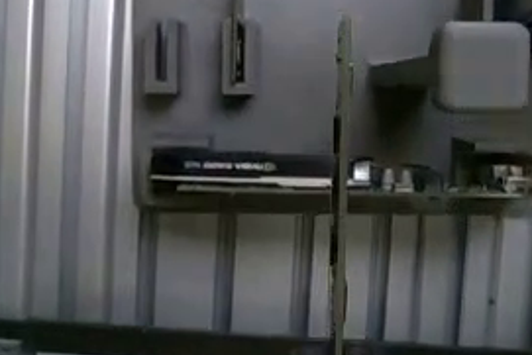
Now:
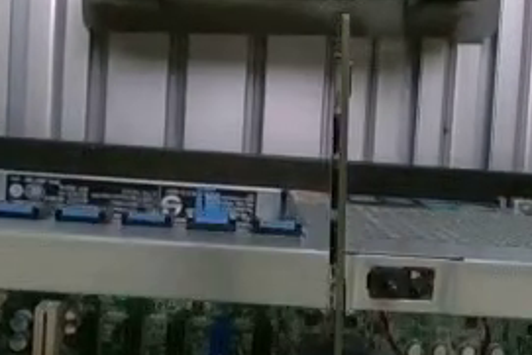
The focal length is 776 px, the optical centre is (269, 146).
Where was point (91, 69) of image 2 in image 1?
[141, 243]
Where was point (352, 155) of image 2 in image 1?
[396, 332]
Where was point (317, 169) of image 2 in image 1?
[363, 350]
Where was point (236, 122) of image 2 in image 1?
[283, 296]
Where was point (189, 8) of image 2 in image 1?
[238, 195]
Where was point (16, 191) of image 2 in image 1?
out of view
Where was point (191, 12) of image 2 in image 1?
[240, 197]
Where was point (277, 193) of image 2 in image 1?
out of view
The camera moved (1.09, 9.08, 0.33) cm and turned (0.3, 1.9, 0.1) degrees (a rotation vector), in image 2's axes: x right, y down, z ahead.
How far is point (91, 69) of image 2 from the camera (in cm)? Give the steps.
In image 1: (141, 243)
Lens distortion: small
With the camera's turn undone = (141, 243) rotated by (-0.3, -1.9, -0.1) degrees = (114, 248)
Shift in y = 248 - 69 = 179 px
Pixels from centre = 248 - 146 = 102 px
Depth = (focal length · move down - pixels from centre · move ahead) / shift = (776 · 9.08 - 102 · 0.33) / 179 = (7046.08 - 33.66) / 179 = 7012.42 / 179 = 39.2 cm
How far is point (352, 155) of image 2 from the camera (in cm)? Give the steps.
In image 1: (396, 332)
Lens distortion: small
With the camera's turn undone = (396, 332) rotated by (-0.3, -1.9, -0.1) degrees = (370, 335)
Shift in y = 335 - 155 = 180 px
Pixels from centre = 335 - 146 = 189 px
Depth = (focal length · move down - pixels from centre · move ahead) / shift = (776 · 9.08 - 189 · 0.33) / 180 = (7046.08 - 62.37) / 180 = 6983.71 / 180 = 38.8 cm
